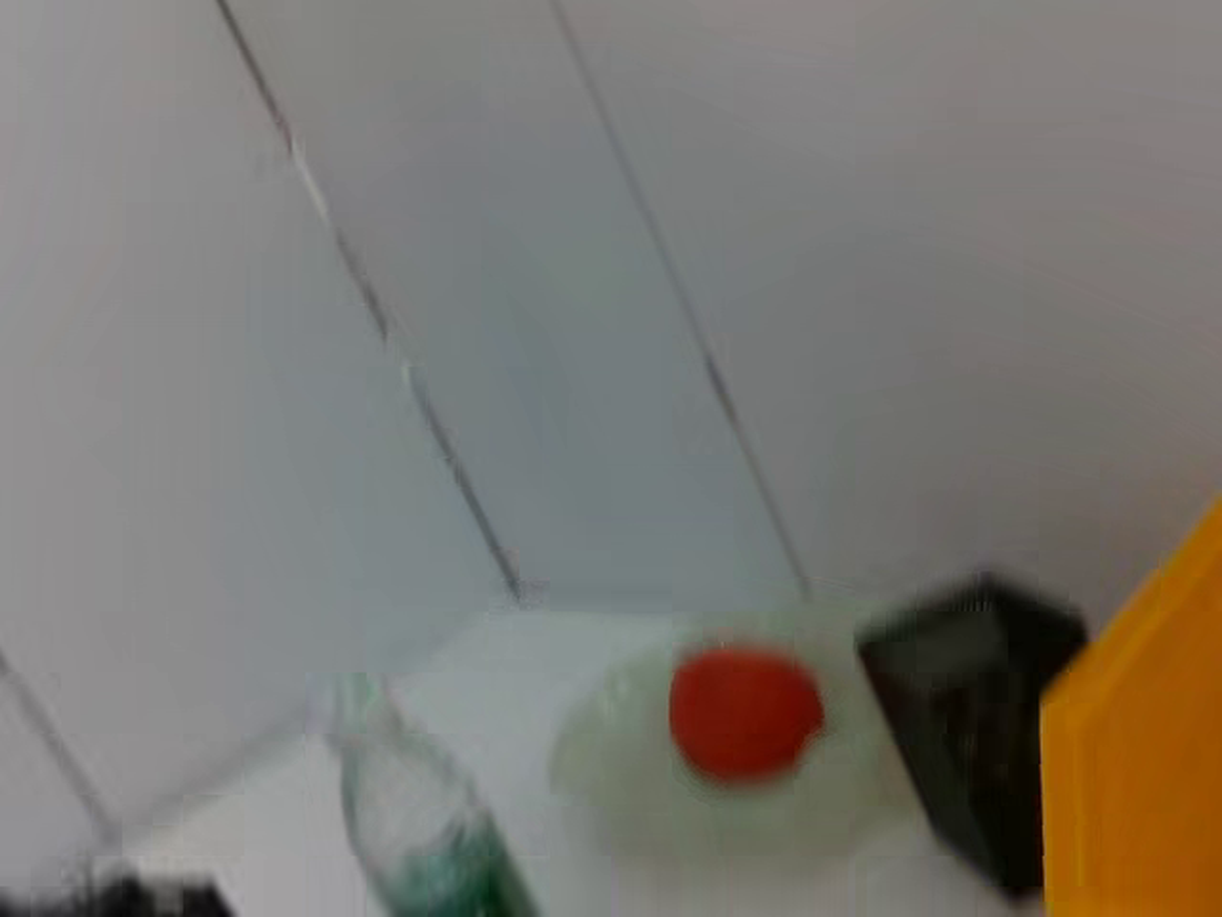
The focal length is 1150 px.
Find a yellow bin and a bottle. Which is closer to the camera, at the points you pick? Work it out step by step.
Yellow bin: at (1146, 767), depth: about 40.4 cm
Bottle: at (411, 824), depth: about 48.7 cm
Comparison: 40.4 < 48.7
Answer: yellow bin
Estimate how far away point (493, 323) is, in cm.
90.6
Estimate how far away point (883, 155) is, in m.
0.581
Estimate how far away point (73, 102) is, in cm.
90.0
